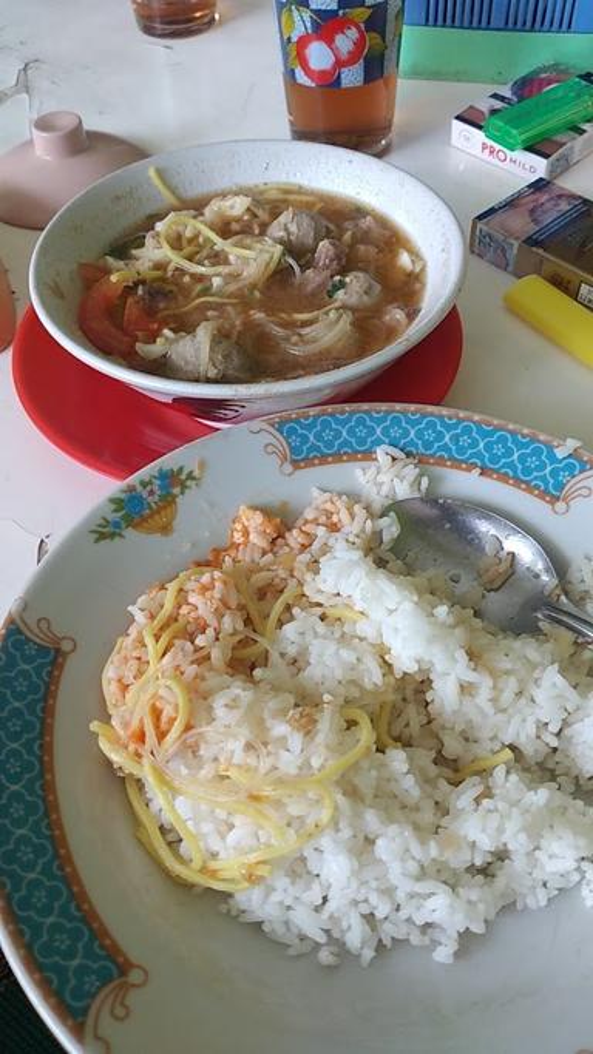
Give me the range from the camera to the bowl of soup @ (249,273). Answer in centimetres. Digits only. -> 60.8
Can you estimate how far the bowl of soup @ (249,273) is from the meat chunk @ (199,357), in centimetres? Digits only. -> 7.1
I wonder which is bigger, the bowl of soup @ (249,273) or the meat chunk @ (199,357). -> bowl of soup
